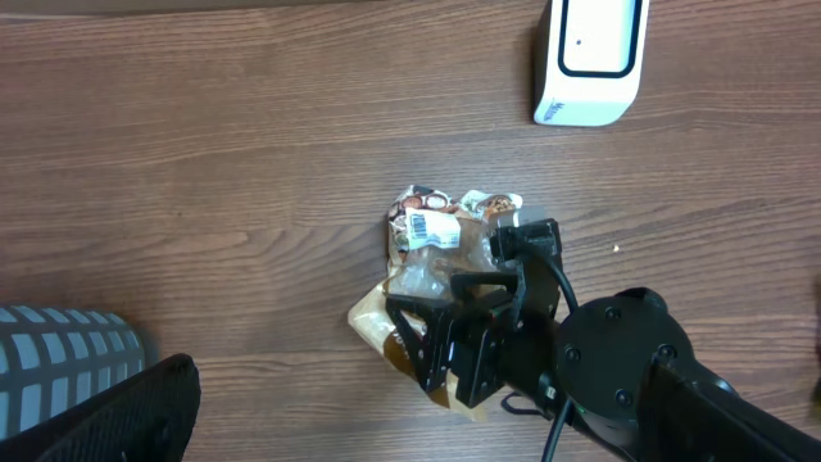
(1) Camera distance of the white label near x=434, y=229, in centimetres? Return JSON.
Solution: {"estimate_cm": 38.6}
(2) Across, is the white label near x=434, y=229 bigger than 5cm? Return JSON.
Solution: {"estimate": false}
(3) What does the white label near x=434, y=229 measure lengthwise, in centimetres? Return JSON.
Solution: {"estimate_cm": 4.9}
